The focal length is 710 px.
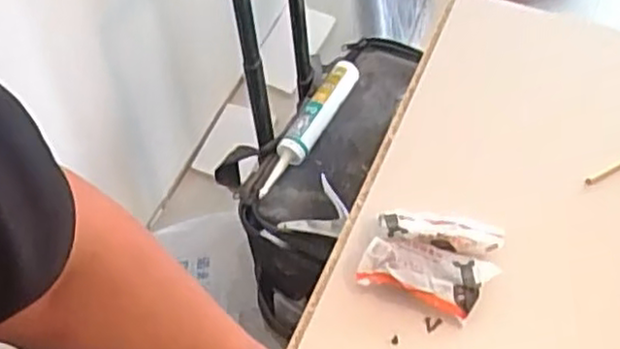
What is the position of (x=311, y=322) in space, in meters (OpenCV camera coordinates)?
(0.002, 0.151, 0.720)

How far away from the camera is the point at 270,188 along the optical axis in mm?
1213

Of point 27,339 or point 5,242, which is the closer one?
point 5,242

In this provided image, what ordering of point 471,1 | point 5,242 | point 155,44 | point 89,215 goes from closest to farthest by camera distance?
point 5,242 < point 89,215 < point 471,1 < point 155,44

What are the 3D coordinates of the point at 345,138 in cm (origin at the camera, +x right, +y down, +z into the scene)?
(6.4, -6.6, 131.0)

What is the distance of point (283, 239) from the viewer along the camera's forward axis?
3.820ft

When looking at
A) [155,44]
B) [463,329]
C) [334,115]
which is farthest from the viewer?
[155,44]

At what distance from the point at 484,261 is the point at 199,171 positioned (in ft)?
3.597

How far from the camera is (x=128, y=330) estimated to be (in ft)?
1.319

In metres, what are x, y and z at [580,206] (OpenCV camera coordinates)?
(0.305, 0.036, 0.815)

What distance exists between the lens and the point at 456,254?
74.2cm

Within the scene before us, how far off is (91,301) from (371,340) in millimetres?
379

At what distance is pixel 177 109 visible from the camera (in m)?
1.679

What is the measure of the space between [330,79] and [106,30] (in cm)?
44.4

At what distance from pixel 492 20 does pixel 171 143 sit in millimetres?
959

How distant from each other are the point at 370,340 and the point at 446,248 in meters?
0.127

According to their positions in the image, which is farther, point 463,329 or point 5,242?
point 463,329

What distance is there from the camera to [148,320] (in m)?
0.406

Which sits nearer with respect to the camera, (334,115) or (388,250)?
(388,250)

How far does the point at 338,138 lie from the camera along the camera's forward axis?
1310 millimetres

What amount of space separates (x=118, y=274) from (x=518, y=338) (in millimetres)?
456

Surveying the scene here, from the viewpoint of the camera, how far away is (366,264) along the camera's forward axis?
0.734 m

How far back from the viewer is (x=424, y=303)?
71.7 cm
